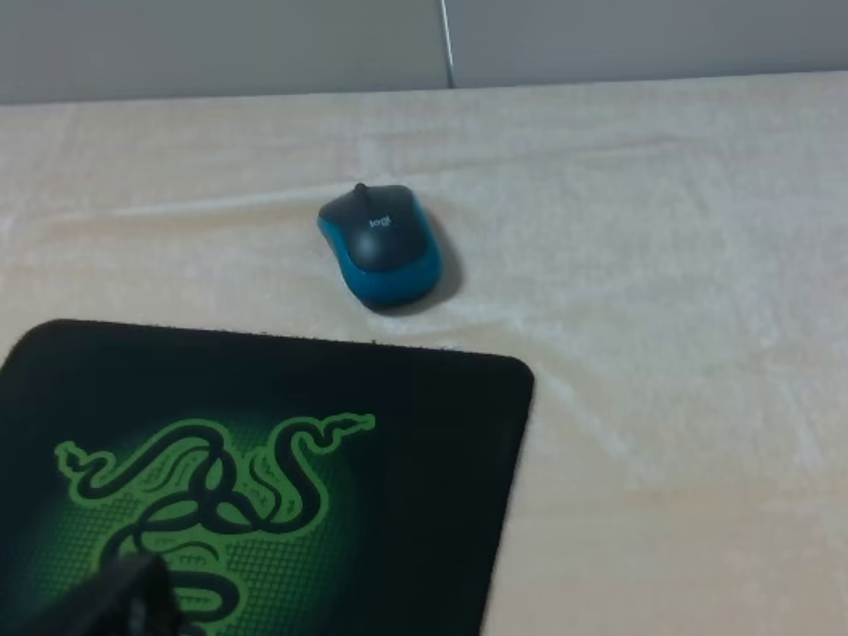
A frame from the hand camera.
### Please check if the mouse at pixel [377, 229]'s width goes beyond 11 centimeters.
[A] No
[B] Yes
[A] No

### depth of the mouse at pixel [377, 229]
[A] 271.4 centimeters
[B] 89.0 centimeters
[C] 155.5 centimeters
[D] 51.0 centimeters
[D] 51.0 centimeters

